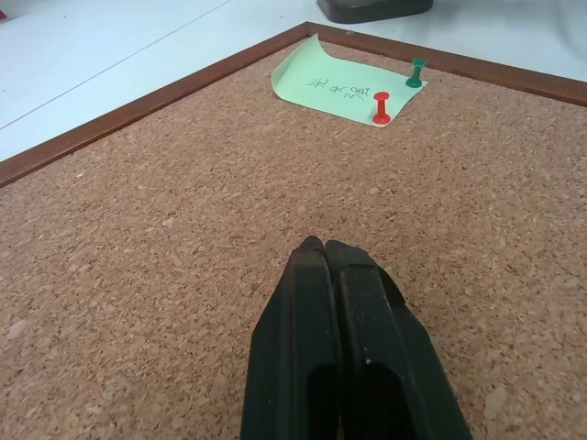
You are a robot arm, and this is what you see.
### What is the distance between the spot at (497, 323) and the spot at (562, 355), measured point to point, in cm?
Between the spot at (497, 323) and the spot at (562, 355), the distance is 1.5 cm.

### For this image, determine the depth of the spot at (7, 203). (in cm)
The range from the camera to the spot at (7, 203) is 14.8 cm.

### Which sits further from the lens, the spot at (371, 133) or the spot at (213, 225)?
Between the spot at (213, 225) and the spot at (371, 133), the one lying at greater depth is the spot at (371, 133).

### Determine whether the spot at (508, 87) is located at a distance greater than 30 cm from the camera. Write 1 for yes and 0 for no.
0

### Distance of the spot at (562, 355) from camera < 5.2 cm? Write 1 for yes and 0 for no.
0

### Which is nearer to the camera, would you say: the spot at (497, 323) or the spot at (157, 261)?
Measured from the camera, the closer of the spot at (497, 323) and the spot at (157, 261) is the spot at (497, 323).

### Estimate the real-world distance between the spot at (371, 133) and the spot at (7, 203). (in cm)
The direct distance between the spot at (371, 133) and the spot at (7, 203) works out to 15.6 cm.

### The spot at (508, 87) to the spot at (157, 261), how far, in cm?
The spot at (508, 87) and the spot at (157, 261) are 17.7 cm apart.

